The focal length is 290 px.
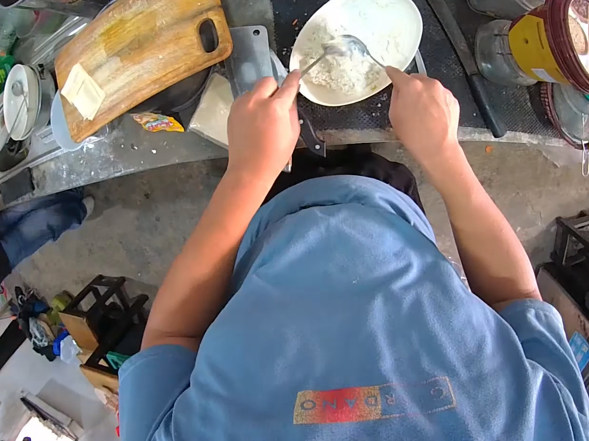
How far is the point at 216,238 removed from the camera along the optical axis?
306mm

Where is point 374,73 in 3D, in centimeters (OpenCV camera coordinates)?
(12.2, -23.2, 40.5)

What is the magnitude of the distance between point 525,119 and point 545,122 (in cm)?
5.8

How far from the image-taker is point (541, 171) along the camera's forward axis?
1.155 m

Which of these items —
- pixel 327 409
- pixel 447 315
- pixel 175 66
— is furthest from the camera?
pixel 175 66

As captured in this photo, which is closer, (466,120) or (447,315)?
(447,315)

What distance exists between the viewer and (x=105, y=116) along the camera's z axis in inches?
13.80

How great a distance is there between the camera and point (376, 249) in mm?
281

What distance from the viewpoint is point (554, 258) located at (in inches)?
50.44

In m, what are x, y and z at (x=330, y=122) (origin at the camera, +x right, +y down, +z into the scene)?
(0.060, -0.167, 0.477)

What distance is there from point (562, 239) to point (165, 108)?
6.650ft

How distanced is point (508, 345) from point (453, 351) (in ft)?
0.199

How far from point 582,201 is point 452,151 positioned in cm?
194.2

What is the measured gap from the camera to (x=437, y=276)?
259 mm

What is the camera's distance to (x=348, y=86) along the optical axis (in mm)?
425

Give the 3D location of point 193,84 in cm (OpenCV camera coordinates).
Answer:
(-17.5, -23.4, 44.1)

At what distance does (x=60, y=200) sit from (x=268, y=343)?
154.5 cm

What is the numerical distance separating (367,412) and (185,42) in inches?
16.38

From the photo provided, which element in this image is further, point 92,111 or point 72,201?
point 72,201

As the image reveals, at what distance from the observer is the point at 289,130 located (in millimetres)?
299

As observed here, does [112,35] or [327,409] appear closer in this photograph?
[327,409]

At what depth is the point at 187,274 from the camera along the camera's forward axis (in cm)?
29.9

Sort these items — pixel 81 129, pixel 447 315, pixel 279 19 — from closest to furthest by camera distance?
1. pixel 447 315
2. pixel 81 129
3. pixel 279 19
